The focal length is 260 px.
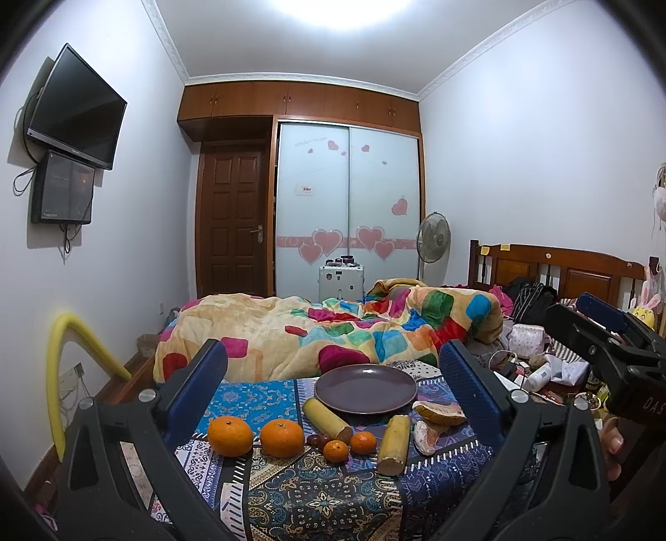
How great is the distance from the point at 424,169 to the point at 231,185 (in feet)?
7.02

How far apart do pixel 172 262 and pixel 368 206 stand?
6.633 feet

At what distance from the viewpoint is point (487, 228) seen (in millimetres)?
1635

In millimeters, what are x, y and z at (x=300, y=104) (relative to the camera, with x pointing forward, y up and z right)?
(2113, 1592, -329)

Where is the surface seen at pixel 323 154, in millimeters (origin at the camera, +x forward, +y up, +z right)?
(2265, 1078, -100)

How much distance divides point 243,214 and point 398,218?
1.69 m

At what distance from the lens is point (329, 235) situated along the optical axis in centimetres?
235.9

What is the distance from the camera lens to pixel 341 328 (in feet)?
3.12

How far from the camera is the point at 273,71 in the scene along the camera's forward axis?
1.94 meters

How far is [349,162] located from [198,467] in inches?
97.38

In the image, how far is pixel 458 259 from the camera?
200.0cm

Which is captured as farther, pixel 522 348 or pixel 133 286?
pixel 133 286

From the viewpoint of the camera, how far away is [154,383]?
0.61 m

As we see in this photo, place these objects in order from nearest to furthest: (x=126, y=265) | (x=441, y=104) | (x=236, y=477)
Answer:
(x=236, y=477) → (x=126, y=265) → (x=441, y=104)

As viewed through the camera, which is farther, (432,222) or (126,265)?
(432,222)

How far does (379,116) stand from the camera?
7.523 feet

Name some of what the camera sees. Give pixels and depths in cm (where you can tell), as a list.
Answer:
- colourful quilt [333,329]
- yellow foam tube [53,364]
- suitcase [341,283]: 202.5 cm
- empty dark purple plate [365,388]: 46.3 cm
- patterned cloth [316,487]: 22.1 cm
- fan [434,241]: 199.0 cm

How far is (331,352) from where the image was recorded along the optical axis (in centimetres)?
68.9
